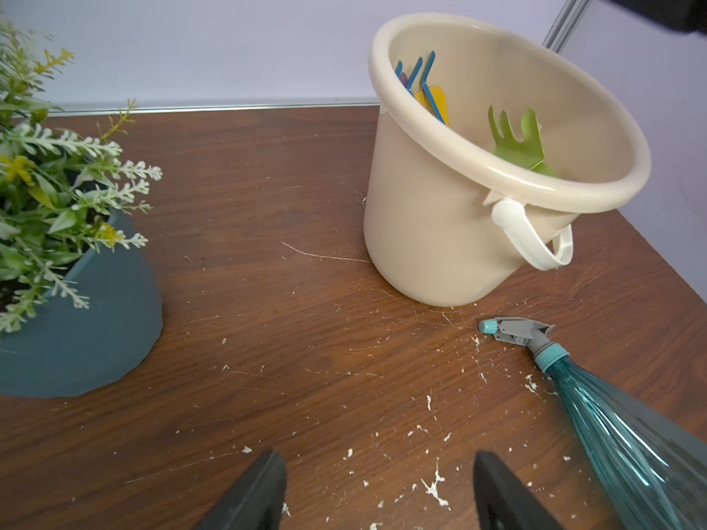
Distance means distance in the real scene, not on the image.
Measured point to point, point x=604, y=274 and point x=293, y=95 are 54.1cm apart.
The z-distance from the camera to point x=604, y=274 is 40.9cm.
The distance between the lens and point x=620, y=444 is 23.0cm.
